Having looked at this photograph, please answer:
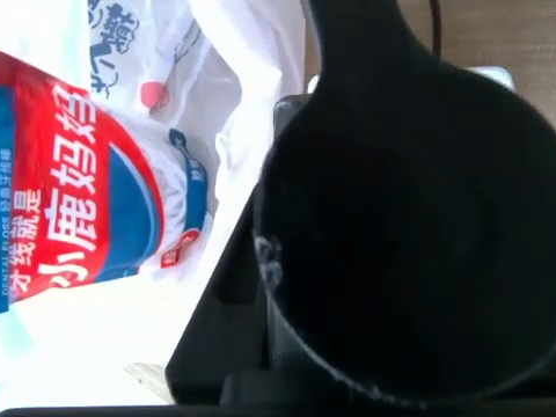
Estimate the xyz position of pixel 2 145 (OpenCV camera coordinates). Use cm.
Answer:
(-14.9, -3.5, 21.7)

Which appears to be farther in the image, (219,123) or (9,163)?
(219,123)

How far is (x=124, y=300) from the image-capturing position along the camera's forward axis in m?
0.31

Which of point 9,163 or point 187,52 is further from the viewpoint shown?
point 187,52

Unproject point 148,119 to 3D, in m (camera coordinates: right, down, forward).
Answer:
(-0.098, -0.068, 0.298)

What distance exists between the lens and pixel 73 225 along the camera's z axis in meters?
0.24

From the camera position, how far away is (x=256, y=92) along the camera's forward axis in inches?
8.81

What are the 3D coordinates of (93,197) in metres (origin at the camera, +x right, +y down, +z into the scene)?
(-0.117, -0.007, 0.251)

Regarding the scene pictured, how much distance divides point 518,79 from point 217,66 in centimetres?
22.0

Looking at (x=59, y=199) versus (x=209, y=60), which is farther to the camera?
(x=209, y=60)

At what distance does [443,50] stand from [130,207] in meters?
0.22

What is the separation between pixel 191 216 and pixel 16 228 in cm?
11.1

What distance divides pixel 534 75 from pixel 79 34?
11.27 inches

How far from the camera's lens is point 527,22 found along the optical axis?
18.8 centimetres

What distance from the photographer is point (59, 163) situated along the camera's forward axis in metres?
0.24

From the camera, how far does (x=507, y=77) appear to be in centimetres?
18.5

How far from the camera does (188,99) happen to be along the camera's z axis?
334mm

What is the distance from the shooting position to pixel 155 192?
28.0 centimetres

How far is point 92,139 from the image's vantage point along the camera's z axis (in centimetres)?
25.4

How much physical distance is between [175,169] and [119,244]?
6.8cm

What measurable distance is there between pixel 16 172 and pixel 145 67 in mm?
146
